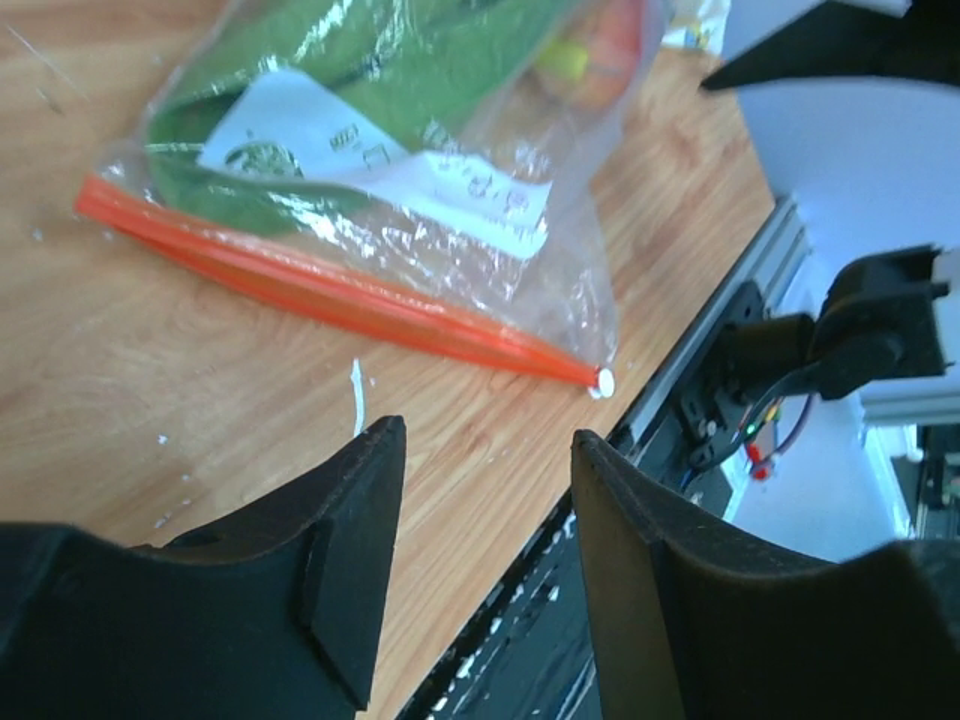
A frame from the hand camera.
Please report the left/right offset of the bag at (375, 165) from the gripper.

4.5 cm left.

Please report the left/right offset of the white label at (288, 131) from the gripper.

7.1 cm left.

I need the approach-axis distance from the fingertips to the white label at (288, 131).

10.7 cm.

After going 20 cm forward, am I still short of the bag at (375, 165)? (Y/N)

N.

